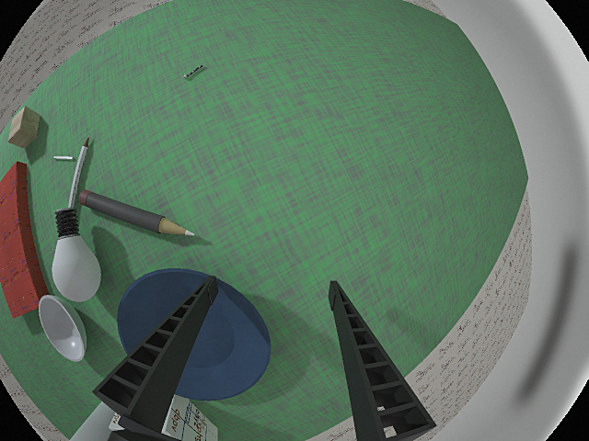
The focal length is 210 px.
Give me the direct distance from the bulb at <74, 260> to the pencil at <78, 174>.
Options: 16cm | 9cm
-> 9cm
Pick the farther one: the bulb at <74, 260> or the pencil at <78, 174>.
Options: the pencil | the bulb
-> the pencil
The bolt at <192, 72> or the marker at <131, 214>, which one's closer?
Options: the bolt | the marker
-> the marker
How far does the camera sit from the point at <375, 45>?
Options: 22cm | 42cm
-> 22cm
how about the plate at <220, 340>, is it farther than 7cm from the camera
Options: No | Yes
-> Yes
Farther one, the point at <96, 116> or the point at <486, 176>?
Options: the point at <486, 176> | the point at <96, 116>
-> the point at <486, 176>
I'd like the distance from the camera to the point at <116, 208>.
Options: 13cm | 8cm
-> 13cm
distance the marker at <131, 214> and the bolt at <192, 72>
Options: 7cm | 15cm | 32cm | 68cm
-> 15cm
